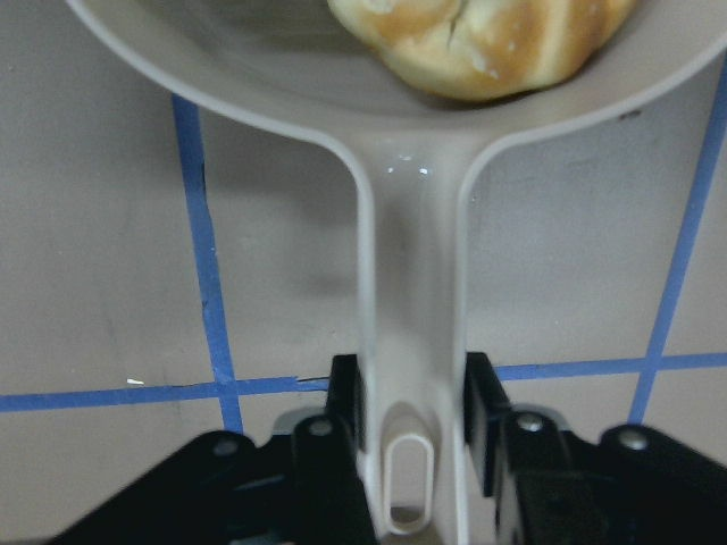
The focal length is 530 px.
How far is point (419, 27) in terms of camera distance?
158 millimetres

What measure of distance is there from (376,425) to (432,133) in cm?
8.6

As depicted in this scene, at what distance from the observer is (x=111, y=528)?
0.271ft

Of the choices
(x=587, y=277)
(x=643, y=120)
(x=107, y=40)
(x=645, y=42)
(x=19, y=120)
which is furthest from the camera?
(x=587, y=277)

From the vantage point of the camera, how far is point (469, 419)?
140mm

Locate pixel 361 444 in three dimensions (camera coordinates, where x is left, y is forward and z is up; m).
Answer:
(0.002, 0.148, -0.049)

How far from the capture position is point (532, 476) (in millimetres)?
91

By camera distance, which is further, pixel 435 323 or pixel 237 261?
pixel 237 261

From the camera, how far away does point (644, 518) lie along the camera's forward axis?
0.095 m

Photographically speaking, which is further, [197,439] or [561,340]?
[561,340]

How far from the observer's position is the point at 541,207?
0.251 metres

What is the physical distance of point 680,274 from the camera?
27.1 centimetres

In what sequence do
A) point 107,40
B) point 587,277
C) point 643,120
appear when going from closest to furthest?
1. point 107,40
2. point 643,120
3. point 587,277

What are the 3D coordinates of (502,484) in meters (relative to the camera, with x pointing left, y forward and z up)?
(-0.026, 0.104, -0.042)

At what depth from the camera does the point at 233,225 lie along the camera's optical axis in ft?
0.782

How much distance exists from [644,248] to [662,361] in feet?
0.235

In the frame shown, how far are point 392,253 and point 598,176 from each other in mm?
143

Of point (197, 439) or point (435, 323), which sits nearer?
point (197, 439)

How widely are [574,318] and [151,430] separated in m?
0.226

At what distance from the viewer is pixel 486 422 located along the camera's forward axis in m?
0.119

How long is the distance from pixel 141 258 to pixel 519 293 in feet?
0.597

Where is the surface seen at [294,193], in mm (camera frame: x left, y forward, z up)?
(33, 236, 35)

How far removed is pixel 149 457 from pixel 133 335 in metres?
0.070
